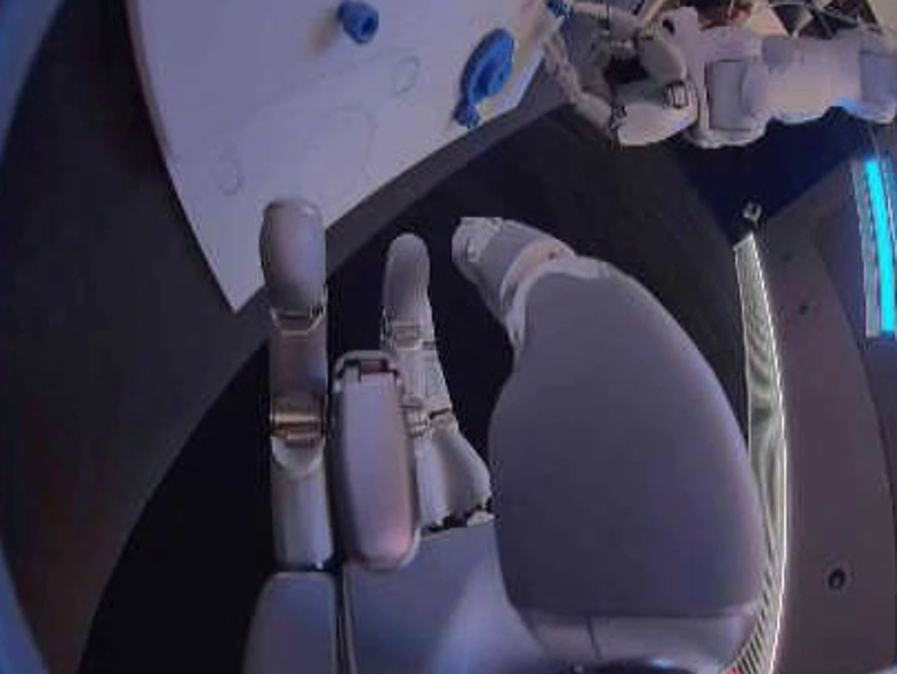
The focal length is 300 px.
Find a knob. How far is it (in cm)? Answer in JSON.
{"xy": [486, 67], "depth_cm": 20.6}
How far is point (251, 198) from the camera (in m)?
0.110
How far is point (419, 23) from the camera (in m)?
0.125
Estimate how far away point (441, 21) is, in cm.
13.7
